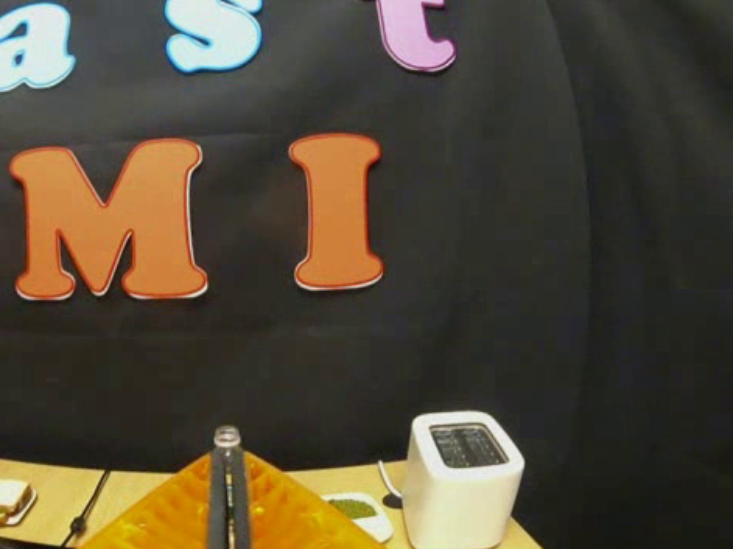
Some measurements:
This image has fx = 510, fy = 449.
distance from camera to the toaster at (461, 479) - 51.2 cm
the surface at (246, 316) distance from lens - 82.0 cm
camera-to-surface at (176, 451) distance - 81.1 cm
the surface at (274, 257) z-depth - 82.6 cm
estimated depth of the surface at (268, 87) - 79.4 cm
lens-to-surface at (148, 288) distance - 76.7 cm
3D distance between the surface at (176, 451) and the toaster at (461, 479) - 55.0 cm
